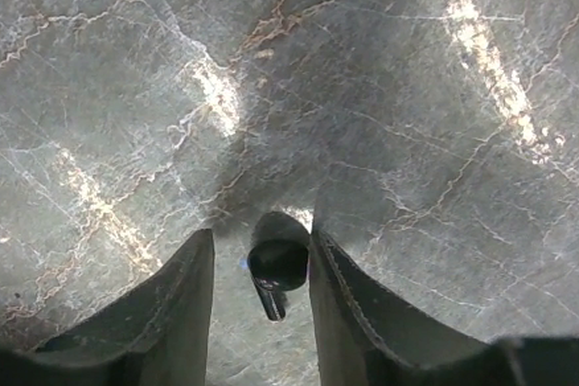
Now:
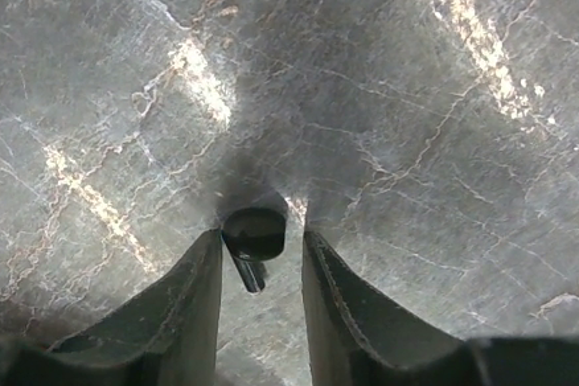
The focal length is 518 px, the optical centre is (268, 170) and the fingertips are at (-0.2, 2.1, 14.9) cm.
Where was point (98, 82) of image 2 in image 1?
[136, 114]
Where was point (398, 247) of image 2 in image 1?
[417, 283]
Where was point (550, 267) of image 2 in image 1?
[566, 308]
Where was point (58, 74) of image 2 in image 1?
[98, 105]
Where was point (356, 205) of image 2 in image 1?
[377, 241]
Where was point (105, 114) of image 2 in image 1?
[140, 144]
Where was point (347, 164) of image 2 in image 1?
[371, 201]
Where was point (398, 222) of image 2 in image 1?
[418, 259]
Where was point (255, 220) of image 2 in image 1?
[279, 251]
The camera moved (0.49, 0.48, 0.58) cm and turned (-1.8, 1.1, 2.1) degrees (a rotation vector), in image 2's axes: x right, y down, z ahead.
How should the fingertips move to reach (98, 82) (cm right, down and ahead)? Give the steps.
Match in image 1: (136, 114)
Lens distortion: small
Corrected for the turn = (136, 114) rotated by (1.8, -1.1, -2.1) degrees = (123, 102)
Shift in x = 123 − 98 = 25 px
Pixels from centre = 123 − 268 = -145 px
Depth = (focal length × move right − pixels from centre × move ahead) / shift = (518 × 0.49 − (-145) × 0.58) / 25 = (253.82 − (-84.1)) / 25 = 337.92 / 25 = 13.5 cm
Right of the camera = (x − centre x) × depth / focal length = (98 − 268) × 13.5 / 518 = -4.4 cm
Down from the camera = (y − centre y) × depth / focal length = (82 − 170) × 13.5 / 518 = -2.3 cm
Offset = (right, down, depth) − fingertips = (-4.4, -2.3, 13.5) − (-0.2, 2.1, 14.9) = (-4.2, -4.4, -1.4) cm
Would closing now pinch that exact spot? no
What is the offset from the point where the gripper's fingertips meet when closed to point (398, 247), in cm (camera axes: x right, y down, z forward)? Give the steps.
Match in image 1: (417, 283)
Lens distortion: small
Corrected for the turn = (417, 283) rotated by (1.8, -1.1, -2.1) degrees = (409, 260)
Shift in y = 260 − 247 = 13 px
Pixels from centre = 260 − 170 = 90 px
Depth = (focal length × move down − pixels from centre × move ahead) / shift = (518 × 0.48 − 90 × 0.58) / 13 = (248.64 − 52.2) / 13 = 196.44 / 13 = 15.1 cm
Right of the camera = (x − centre x) × depth / focal length = (398 − 268) × 15.1 / 518 = 3.8 cm
Down from the camera = (y − centre y) × depth / focal length = (247 − 170) × 15.1 / 518 = 2.2 cm
Offset = (right, down, depth) − fingertips = (3.8, 2.2, 15.1) − (-0.2, 2.1, 14.9) = (4.0, 0.1, 0.2) cm
Would closing now pinch that exact spot? maybe
